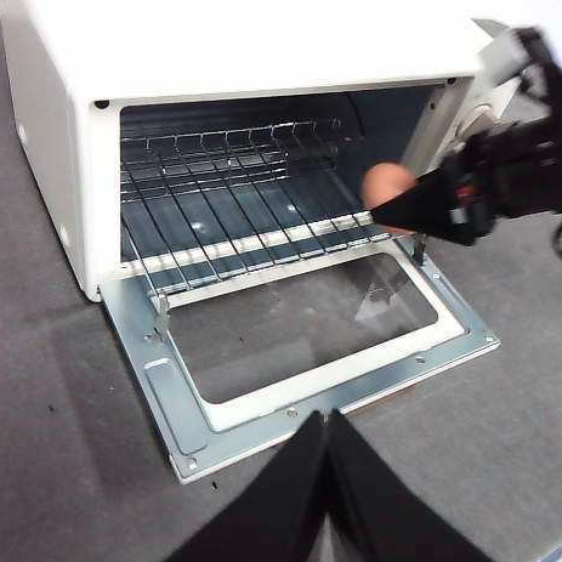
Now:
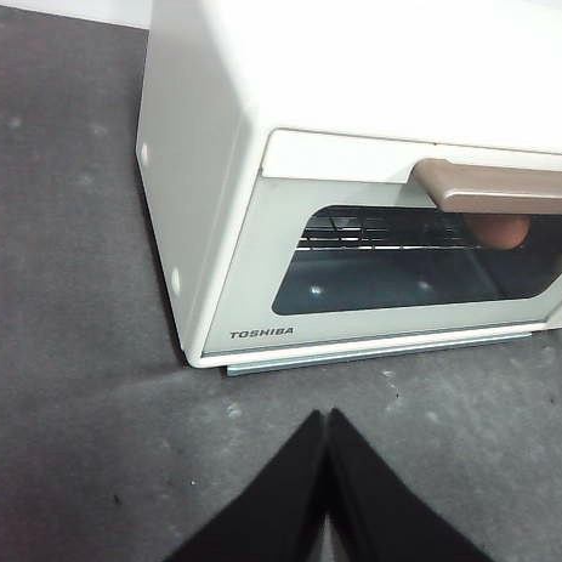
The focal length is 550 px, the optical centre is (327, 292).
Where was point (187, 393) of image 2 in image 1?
[97, 325]
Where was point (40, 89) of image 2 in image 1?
out of view
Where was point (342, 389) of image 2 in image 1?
[231, 302]
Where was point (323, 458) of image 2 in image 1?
on the gripper
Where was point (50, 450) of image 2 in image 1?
out of view
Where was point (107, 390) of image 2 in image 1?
[29, 332]
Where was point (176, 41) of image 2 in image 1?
[20, 37]
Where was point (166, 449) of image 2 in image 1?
[86, 368]
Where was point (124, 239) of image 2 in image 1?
[22, 211]
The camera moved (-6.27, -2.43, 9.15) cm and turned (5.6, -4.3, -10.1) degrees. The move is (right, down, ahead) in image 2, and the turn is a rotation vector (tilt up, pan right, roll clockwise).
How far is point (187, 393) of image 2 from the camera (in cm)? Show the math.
Same point in image 1: (97, 325)
Lens distortion: small
Corrected for the turn = (97, 325) rotated by (-5.6, 4.3, 10.1) degrees = (136, 341)
Shift in y = 341 - 393 = -52 px
Pixels from centre = 341 - 292 = 49 px
Depth = (focal length · move down - pixels from centre · move ahead) / shift = (550 · (-2.43) - 49 · 9.15) / (-52) = (-1336.5 - 448.35) / (-52) = -1784.85 / (-52) = 34.3 cm
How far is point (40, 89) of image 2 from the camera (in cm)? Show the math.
Same point in image 1: out of view, so can't triangulate
Depth by eye ≈ 49.7 cm
